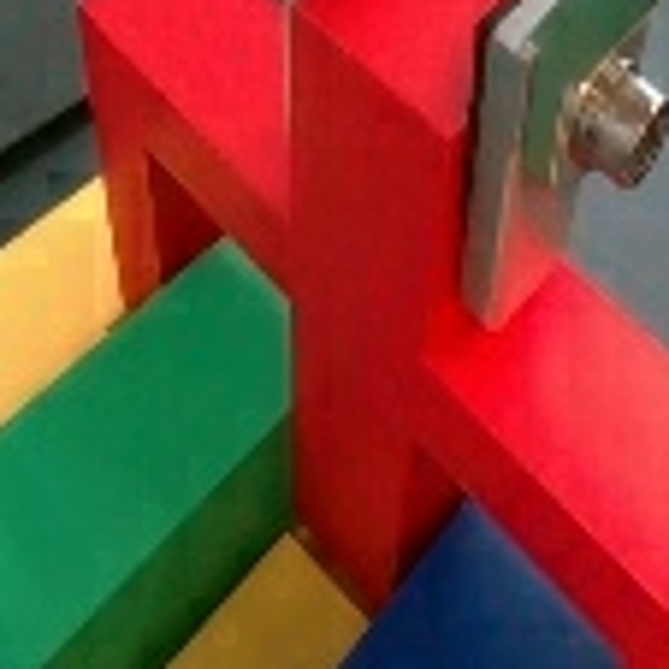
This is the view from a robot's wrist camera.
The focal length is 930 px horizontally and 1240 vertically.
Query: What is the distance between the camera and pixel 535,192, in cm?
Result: 13cm
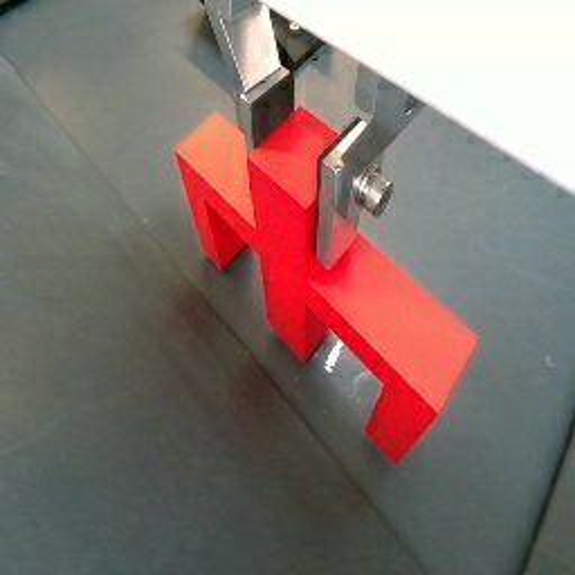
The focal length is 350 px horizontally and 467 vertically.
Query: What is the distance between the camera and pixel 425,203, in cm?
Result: 26cm
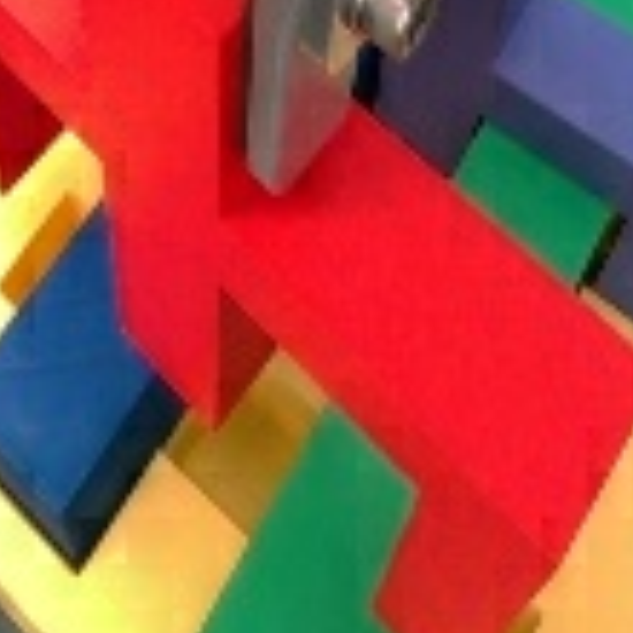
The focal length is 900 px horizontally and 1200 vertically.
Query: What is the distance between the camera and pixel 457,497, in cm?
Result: 15cm
